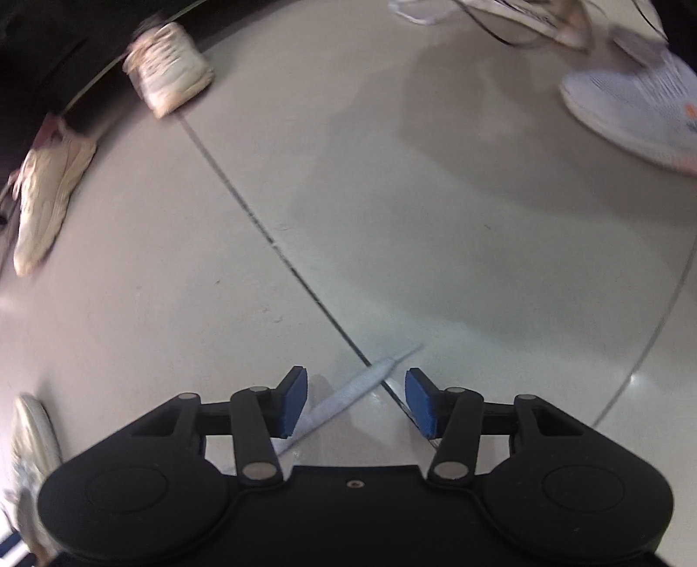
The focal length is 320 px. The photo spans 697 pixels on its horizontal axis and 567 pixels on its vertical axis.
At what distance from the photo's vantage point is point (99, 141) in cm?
38.3

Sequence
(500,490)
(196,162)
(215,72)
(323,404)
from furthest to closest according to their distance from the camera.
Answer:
(215,72) > (196,162) > (323,404) > (500,490)

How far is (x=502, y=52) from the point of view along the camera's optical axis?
0.23 m

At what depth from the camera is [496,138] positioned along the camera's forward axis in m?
0.19

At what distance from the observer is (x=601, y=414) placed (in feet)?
0.40

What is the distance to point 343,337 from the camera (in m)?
0.17

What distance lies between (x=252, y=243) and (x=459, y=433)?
175 millimetres

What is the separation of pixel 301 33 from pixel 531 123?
32.8 cm

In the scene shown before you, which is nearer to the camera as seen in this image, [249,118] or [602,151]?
[602,151]

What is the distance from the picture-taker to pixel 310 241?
19.1 cm

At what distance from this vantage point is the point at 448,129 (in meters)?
0.20

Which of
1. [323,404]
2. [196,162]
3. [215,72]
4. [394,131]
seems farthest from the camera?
[215,72]

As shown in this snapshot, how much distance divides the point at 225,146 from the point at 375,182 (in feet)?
0.51

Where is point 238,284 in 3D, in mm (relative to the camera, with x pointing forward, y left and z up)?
(193, 73, 10)

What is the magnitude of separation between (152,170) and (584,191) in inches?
15.17

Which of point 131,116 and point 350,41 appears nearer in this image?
point 350,41

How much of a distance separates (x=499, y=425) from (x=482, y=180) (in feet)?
0.50

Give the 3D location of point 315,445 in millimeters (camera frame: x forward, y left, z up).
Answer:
(150, 20, -73)

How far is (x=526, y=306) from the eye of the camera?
15.0 cm

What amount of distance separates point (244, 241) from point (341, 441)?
139 mm

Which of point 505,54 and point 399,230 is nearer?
point 399,230

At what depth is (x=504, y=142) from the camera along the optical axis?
7.39 inches

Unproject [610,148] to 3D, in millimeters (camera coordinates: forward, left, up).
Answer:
(168, -194, 115)
